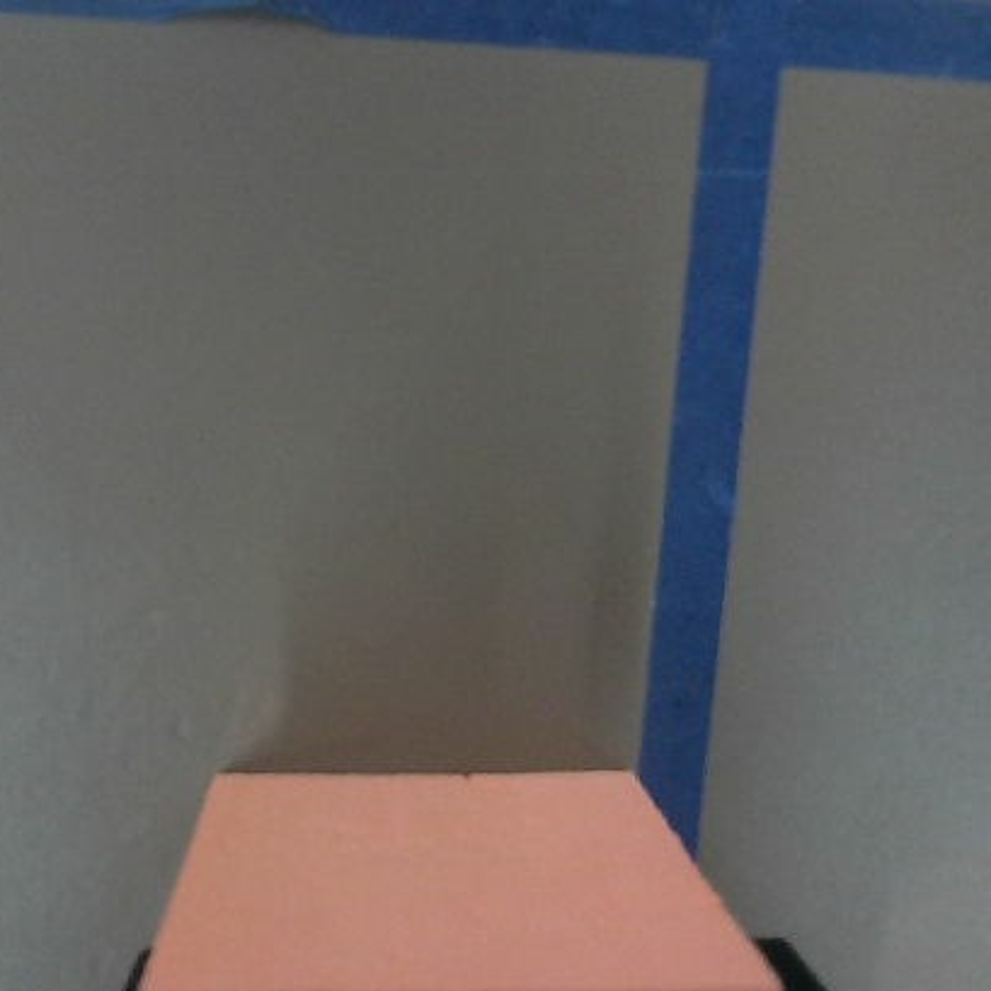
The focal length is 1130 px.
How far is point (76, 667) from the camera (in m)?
0.160
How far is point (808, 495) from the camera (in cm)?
15.8
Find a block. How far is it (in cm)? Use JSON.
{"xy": [410, 967], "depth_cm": 10.9}
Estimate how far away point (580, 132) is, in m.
0.148
